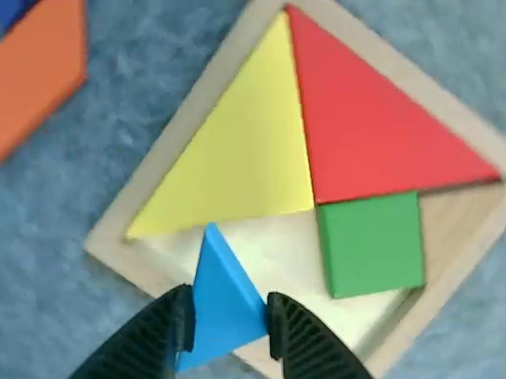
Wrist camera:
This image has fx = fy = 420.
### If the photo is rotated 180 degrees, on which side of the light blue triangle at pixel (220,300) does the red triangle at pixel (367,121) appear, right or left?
left

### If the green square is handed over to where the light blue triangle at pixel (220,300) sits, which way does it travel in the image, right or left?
left

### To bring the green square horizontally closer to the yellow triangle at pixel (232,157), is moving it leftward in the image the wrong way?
no

